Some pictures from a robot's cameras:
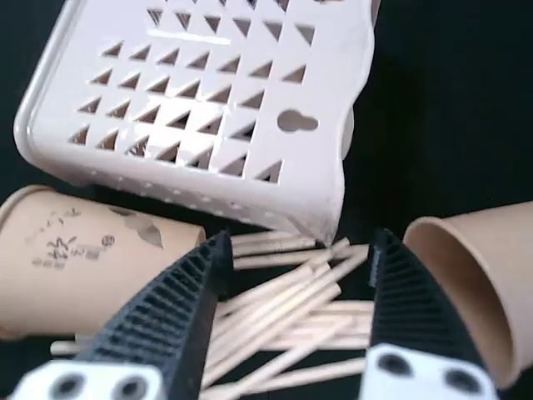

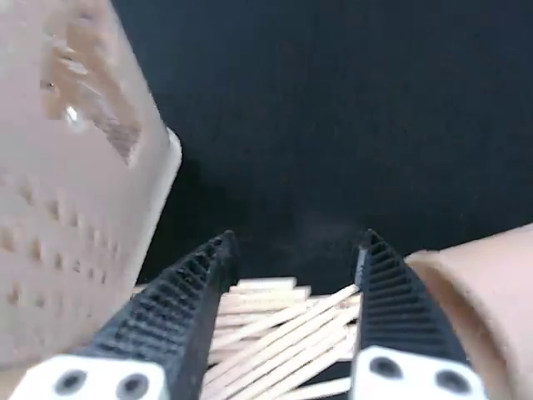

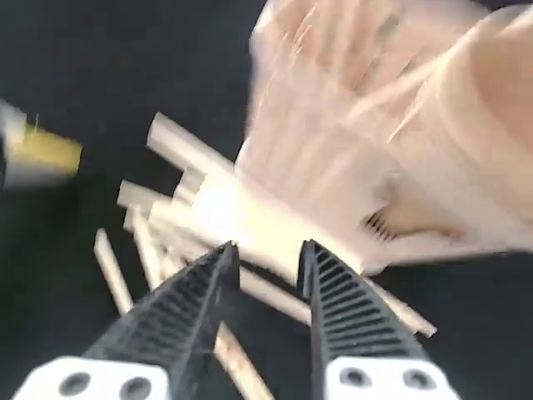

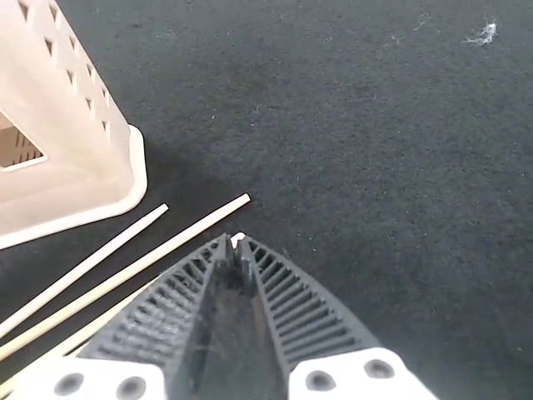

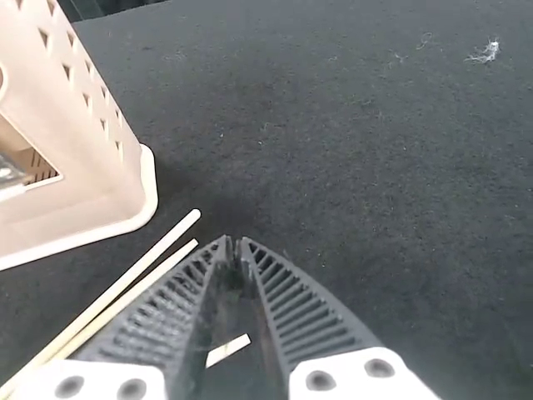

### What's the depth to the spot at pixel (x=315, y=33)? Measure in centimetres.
Around 29.8 centimetres.

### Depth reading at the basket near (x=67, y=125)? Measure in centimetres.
16.6 centimetres, roughly.

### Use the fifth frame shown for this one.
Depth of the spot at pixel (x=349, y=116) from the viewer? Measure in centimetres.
About 24.3 centimetres.

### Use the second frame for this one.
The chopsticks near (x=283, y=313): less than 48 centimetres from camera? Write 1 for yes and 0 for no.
1

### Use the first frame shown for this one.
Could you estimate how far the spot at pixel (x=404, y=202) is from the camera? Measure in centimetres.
Around 22.1 centimetres.

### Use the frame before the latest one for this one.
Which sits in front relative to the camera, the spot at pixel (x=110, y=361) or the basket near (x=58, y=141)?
The spot at pixel (x=110, y=361) sits closer.

